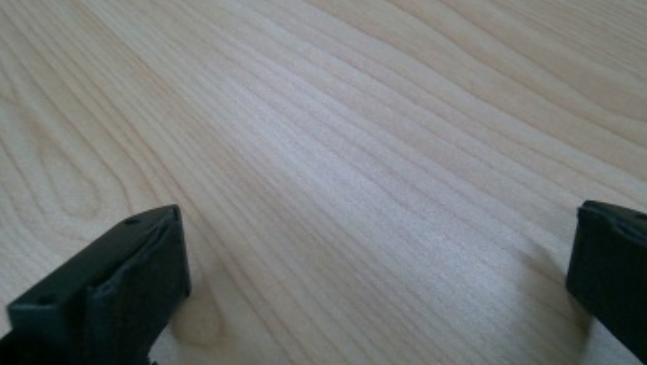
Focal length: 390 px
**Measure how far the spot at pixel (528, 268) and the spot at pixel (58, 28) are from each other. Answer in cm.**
17.0 cm

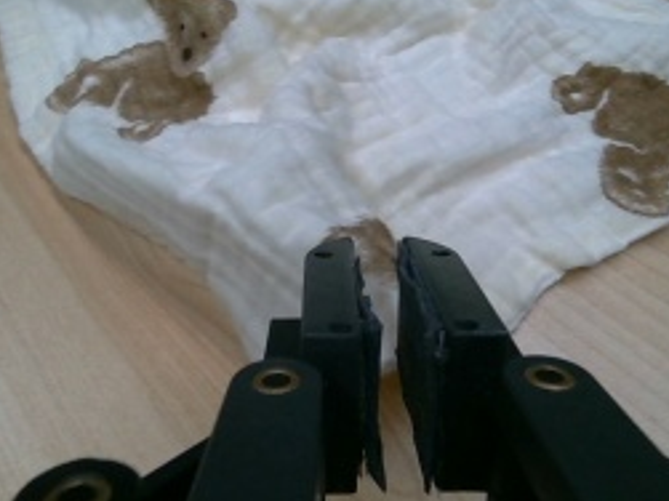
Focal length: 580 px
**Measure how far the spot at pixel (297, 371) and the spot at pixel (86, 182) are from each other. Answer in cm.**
14.1 cm

